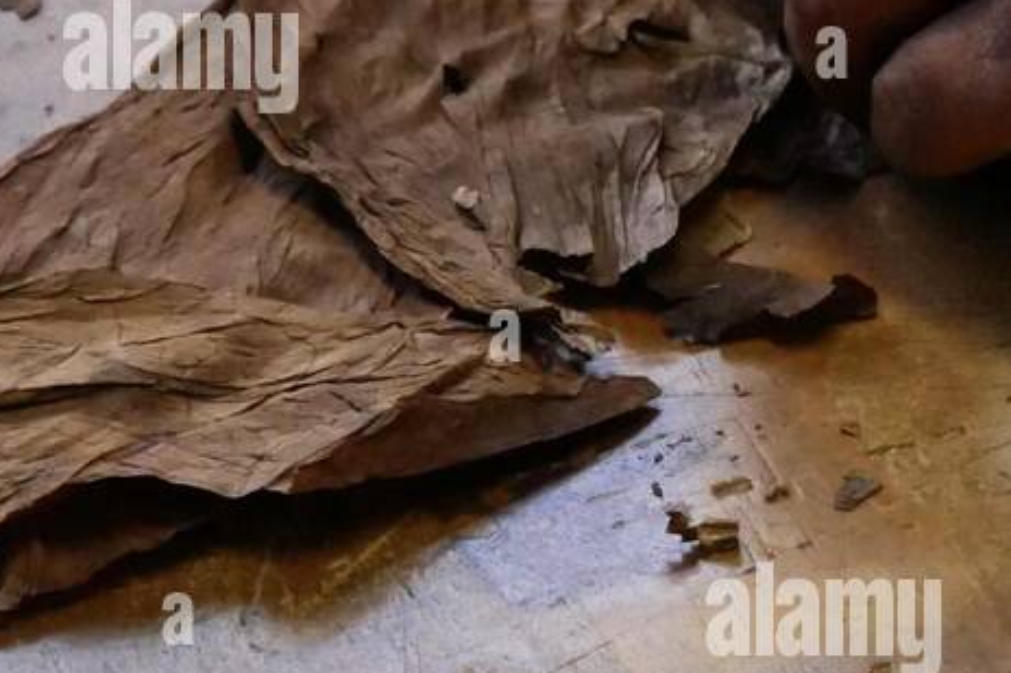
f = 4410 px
The tobacco debris at [748, 299] sits 68.8 centimetres from the camera.
The spot at pixel [650, 554] sits 65.1 centimetres from the camera.
The scene depth at the spot at pixel [530, 661] is 63.6 centimetres.
The actual distance between the spot at pixel [807, 421] and the tobacco debris at [748, 299] is close to 2.6 centimetres.
Looking through the camera, the spot at pixel [92, 101] is about 74.6 centimetres away.
The distance from the spot at pixel [92, 101] to the spot at pixel [530, 661] is 15.2 centimetres.
The camera is separated from the spot at pixel [807, 421] by 67.0 centimetres.
